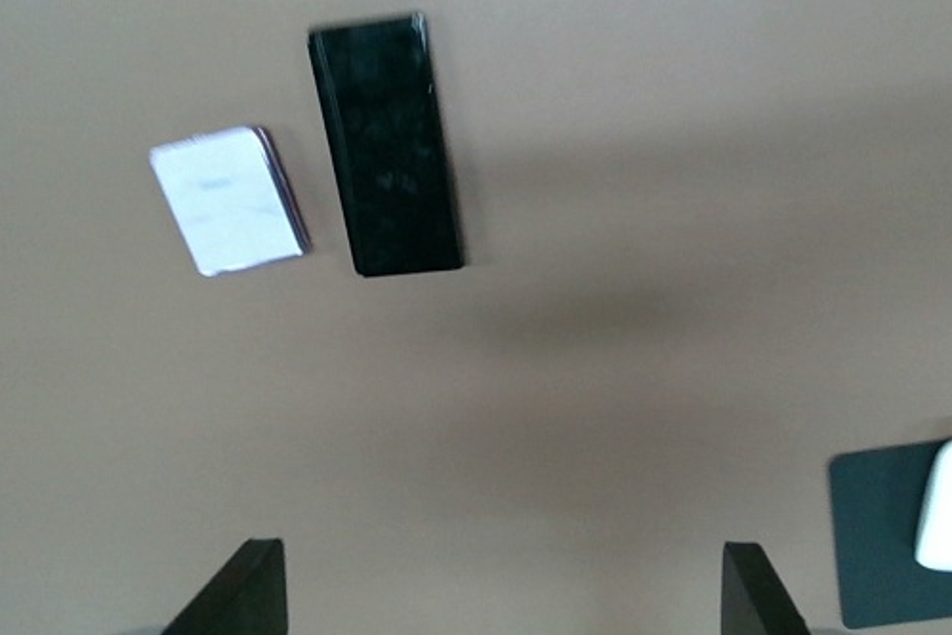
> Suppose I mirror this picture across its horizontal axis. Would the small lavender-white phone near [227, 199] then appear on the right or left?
Left
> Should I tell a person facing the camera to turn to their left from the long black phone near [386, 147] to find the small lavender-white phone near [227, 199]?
No
